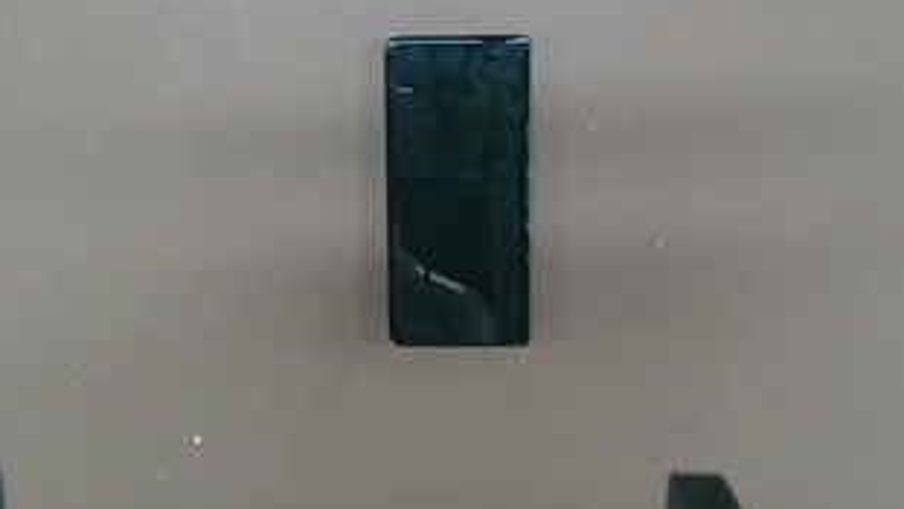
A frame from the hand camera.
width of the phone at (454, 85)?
6.9 cm
